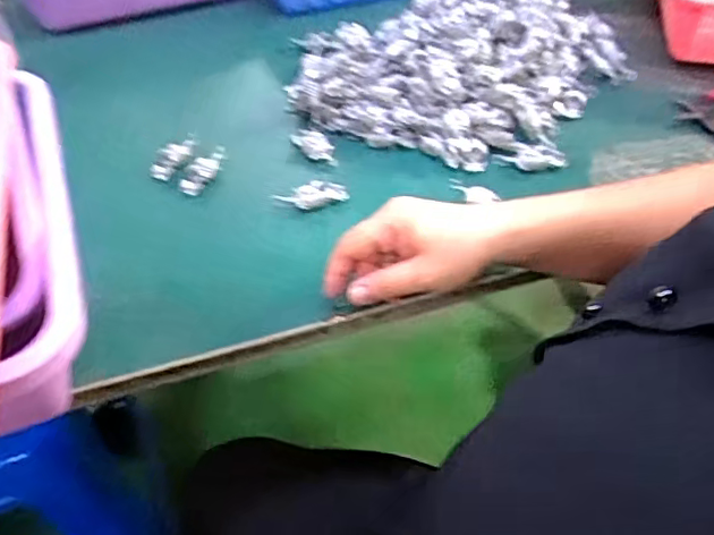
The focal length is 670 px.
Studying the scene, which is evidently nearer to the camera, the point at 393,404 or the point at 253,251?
the point at 253,251

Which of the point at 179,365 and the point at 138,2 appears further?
the point at 138,2

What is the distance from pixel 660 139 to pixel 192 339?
44.1 cm

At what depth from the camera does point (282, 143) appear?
604 millimetres

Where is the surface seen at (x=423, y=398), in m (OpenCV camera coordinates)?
(0.124, 0.245, 1.255)

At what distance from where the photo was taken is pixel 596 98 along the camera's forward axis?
0.63 metres

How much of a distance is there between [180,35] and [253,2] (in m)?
0.10

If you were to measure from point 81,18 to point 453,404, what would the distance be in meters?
0.90

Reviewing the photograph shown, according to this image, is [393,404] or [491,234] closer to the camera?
[491,234]

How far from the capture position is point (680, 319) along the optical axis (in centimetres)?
24.3

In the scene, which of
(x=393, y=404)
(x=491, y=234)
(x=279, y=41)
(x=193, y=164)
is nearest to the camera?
(x=491, y=234)

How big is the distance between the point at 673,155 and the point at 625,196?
0.597 feet

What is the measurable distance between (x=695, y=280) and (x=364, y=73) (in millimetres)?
432

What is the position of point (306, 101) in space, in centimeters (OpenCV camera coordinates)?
(-4.6, -15.2, 61.1)

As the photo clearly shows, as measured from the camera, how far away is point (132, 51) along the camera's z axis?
0.69m

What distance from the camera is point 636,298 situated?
0.28 m

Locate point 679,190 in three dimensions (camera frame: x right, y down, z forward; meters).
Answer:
(0.212, -0.050, 0.439)

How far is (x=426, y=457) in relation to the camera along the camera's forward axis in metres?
1.29

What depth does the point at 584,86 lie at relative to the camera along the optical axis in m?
0.64

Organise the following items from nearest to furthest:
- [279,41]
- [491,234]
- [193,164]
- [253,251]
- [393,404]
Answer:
[491,234], [253,251], [193,164], [279,41], [393,404]

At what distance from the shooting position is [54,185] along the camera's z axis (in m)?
0.43

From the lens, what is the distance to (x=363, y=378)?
121.3cm

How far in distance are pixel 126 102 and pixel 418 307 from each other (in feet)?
1.28
